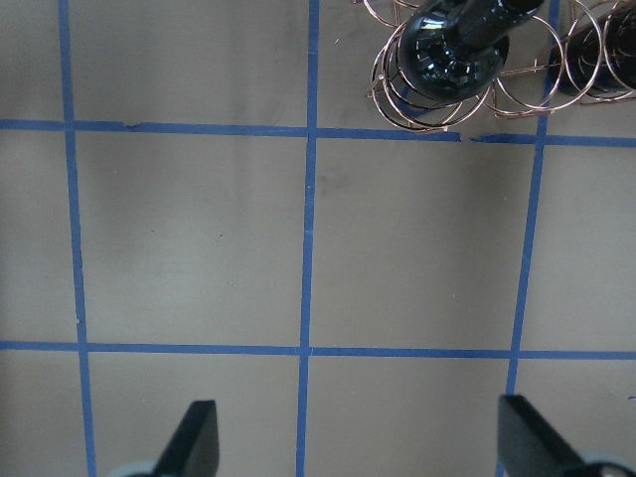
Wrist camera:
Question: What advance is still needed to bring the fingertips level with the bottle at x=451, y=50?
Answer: Roughly 13.9 centimeters.

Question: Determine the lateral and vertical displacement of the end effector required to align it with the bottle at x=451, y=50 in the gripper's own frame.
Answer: Right by 6.9 centimeters, up by 16.3 centimeters.

